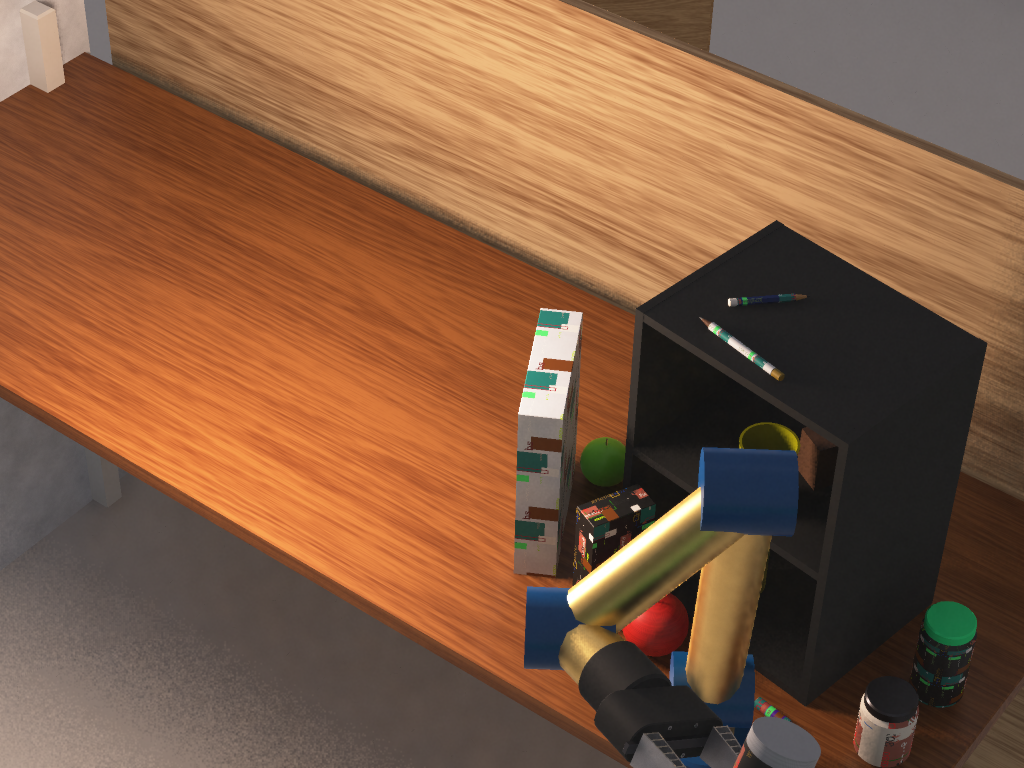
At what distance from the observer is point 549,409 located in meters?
2.609

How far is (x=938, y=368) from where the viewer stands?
2440mm

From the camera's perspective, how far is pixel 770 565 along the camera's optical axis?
2785 millimetres

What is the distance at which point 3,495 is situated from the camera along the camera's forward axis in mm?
3986

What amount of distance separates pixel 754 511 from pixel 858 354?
1.312 feet

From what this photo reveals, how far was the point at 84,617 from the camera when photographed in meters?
3.989

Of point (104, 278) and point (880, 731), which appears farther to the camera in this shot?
point (104, 278)

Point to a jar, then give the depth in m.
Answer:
(943, 654), 2.562 m

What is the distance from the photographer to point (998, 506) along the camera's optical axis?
9.484 ft

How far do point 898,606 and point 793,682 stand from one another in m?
0.165

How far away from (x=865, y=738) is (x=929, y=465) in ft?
1.063

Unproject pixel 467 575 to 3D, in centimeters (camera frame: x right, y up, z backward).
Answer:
(-5.6, -24.2, -277.8)

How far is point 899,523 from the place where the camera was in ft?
8.374

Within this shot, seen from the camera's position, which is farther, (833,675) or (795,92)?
(795,92)

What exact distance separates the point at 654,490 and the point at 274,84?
3.760 feet

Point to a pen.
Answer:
(744,350)

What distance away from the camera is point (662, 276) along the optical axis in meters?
3.206

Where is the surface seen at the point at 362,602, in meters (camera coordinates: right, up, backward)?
(-0.188, -0.274, -2.756)

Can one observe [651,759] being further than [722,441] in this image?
No
